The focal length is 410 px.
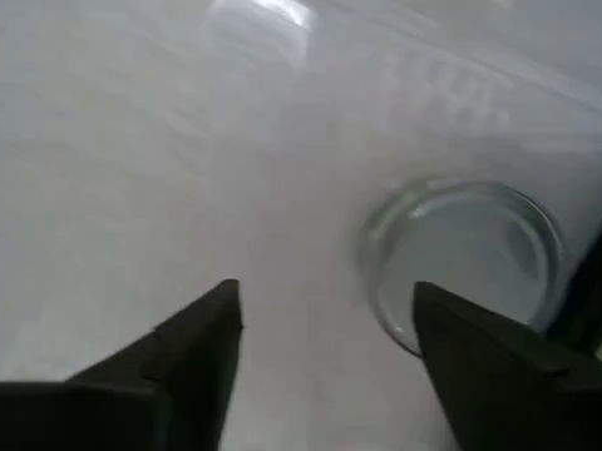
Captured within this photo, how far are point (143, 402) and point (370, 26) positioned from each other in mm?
187

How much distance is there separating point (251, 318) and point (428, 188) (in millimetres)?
116

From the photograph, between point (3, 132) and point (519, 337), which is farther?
point (3, 132)

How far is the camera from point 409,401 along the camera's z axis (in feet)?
0.761

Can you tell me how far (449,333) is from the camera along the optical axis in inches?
3.38

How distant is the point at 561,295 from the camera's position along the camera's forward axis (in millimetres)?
216

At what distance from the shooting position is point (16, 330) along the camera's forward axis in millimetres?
222

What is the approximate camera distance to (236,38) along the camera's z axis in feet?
0.619

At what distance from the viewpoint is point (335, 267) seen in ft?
0.702

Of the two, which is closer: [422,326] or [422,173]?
[422,326]

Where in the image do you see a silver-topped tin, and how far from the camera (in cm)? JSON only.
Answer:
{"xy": [464, 261], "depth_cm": 21.3}

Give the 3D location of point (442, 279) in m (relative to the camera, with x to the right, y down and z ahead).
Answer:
(0.075, 0.029, 0.215)

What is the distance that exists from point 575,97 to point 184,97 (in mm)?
187

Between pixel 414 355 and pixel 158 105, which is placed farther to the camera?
pixel 414 355

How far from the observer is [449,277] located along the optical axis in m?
0.215

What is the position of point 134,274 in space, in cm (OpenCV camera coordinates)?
(-9.0, 2.7, 21.5)

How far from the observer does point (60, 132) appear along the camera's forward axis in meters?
0.198

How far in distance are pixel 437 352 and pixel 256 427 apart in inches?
7.07
